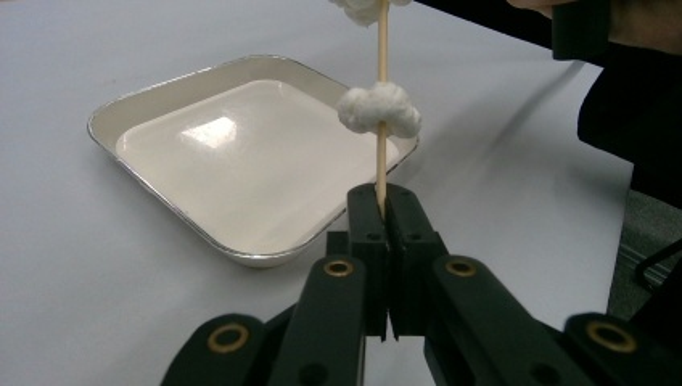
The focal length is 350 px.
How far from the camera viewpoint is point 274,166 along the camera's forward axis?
207mm

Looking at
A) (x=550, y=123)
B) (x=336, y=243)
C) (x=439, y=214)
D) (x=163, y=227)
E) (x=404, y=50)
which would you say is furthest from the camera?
(x=404, y=50)

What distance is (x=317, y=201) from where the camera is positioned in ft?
0.631

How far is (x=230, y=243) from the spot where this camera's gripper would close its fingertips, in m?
0.082

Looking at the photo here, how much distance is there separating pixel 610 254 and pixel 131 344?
24.3cm

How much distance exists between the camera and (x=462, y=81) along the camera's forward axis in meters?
0.334

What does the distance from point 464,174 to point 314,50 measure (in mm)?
193

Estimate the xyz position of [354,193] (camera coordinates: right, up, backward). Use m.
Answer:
(0.004, 0.000, -0.110)

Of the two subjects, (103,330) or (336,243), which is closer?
(336,243)

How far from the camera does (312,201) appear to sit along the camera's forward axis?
7.55 inches

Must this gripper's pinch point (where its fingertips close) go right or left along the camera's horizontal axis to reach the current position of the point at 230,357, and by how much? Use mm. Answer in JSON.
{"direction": "left", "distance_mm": 26}

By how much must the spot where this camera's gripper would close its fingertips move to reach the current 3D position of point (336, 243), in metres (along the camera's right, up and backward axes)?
(-0.011, -0.005, 0.024)

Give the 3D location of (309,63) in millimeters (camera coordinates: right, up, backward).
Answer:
(-29, 117, -314)

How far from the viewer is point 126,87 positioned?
0.245m

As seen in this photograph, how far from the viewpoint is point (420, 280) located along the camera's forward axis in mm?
78

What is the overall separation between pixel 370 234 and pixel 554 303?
0.136m

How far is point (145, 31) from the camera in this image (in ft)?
1.025

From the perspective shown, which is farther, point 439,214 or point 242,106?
point 242,106

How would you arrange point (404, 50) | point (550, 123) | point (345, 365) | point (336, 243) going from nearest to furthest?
point (345, 365) < point (336, 243) < point (550, 123) < point (404, 50)

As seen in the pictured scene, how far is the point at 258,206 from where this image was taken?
184 mm

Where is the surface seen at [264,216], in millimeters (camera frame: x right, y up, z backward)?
(-40, -12, -180)

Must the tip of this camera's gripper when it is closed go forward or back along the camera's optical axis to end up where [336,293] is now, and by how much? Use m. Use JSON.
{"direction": "back", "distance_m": 0.049}

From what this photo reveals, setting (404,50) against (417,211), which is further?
(404,50)

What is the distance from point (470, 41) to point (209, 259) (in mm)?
400

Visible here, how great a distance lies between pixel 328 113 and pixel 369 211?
0.173 metres

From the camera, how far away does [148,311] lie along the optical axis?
0.138 metres

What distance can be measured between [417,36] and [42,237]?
1.278 feet
